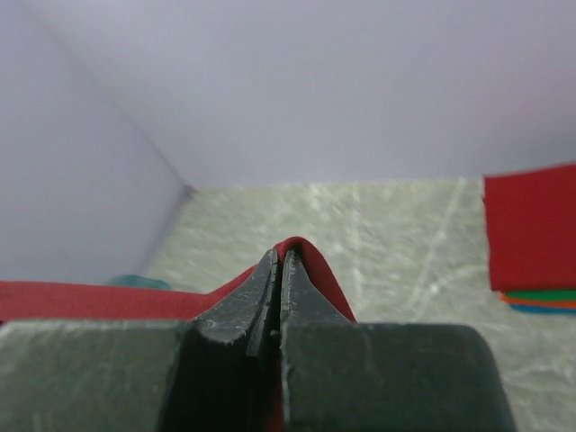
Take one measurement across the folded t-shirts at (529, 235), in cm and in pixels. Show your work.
True size: about 22.9 cm
Edge pixels: (529, 172), (529, 310)
Apparent size = 310 - 172 = 138 px
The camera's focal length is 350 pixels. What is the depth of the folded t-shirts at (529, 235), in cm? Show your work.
Depth = focal length * true size / apparent size = 350 * 22.9 / 138 = 58.1 cm
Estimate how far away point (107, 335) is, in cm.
3.3
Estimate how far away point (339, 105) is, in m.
0.718
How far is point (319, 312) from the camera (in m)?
0.081
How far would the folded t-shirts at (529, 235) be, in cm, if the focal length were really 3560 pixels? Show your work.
Depth = focal length * true size / apparent size = 3560 * 22.9 / 138 = 590.8 cm
